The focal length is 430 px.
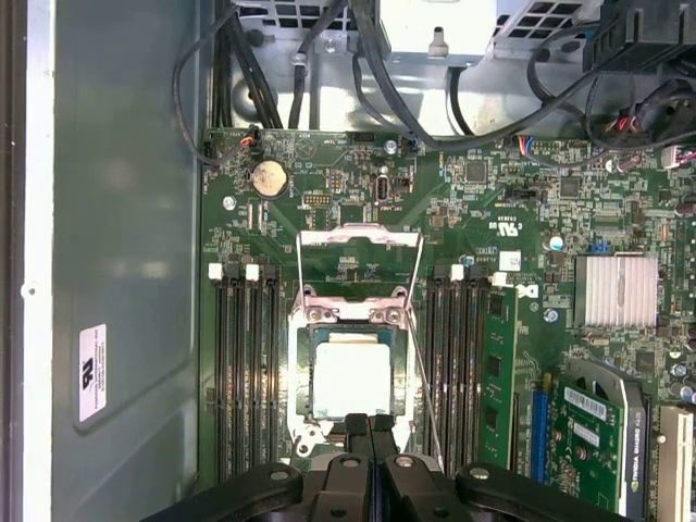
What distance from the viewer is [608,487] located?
19.9 centimetres

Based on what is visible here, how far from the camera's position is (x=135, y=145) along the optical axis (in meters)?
0.169

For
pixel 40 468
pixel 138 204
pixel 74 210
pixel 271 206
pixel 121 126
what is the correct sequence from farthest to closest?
1. pixel 271 206
2. pixel 138 204
3. pixel 121 126
4. pixel 74 210
5. pixel 40 468

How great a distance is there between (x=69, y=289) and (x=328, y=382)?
15.4 centimetres

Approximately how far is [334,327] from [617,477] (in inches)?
6.11

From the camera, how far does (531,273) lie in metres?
0.262

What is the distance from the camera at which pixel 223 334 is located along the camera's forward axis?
0.834ft

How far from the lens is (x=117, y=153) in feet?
0.504

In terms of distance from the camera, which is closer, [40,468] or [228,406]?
[40,468]

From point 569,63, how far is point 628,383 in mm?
200

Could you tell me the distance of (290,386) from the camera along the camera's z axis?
10.09 inches

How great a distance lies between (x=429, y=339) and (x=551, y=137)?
0.495 ft

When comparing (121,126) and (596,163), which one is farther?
(596,163)

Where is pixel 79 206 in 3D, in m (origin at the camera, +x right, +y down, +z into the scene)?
(-0.081, -0.018, 0.131)

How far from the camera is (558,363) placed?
0.864ft

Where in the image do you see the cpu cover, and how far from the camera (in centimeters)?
(350,318), 25.3 centimeters

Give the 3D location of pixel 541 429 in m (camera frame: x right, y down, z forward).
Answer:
(0.116, 0.097, 0.255)

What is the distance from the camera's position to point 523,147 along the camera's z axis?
0.241 metres
